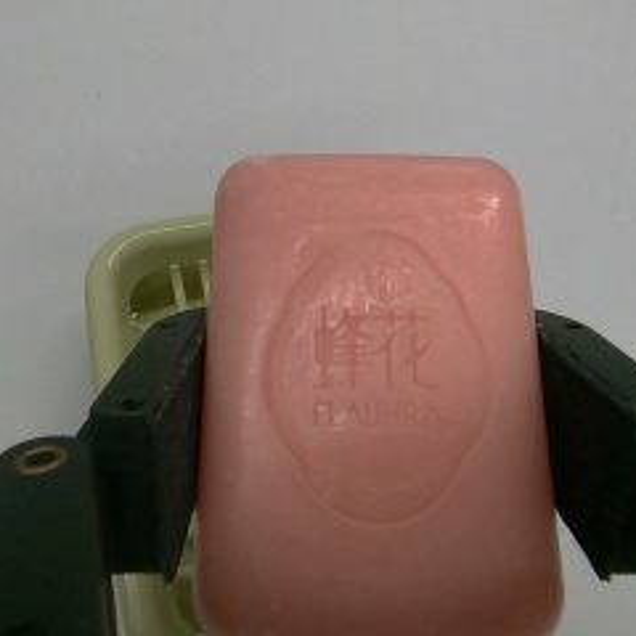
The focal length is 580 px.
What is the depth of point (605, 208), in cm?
22.8
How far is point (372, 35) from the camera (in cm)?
26.0
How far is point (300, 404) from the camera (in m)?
0.080
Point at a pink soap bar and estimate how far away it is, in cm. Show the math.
Position in the image: (377, 512)
Edge pixels: (205, 396), (539, 396)
Size in pixels = 539 - 205 = 334 px
True size ≈ 4.8 cm
Depth = focal length * true size / size in pixels = 580 * 4.8 / 334 = 8.3 cm
